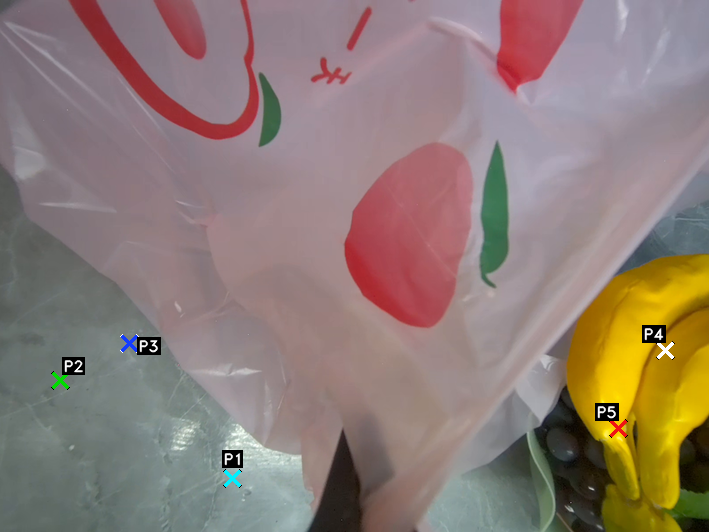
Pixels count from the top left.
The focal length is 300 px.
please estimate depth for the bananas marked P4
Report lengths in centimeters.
Depth: 15.5 cm.
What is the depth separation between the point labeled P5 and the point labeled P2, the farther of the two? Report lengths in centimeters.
I'd say 3.1 cm.
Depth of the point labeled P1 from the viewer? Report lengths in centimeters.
Around 20.1 cm.
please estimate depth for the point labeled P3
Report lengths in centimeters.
19.1 cm.
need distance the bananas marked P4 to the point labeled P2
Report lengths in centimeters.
34.3 cm
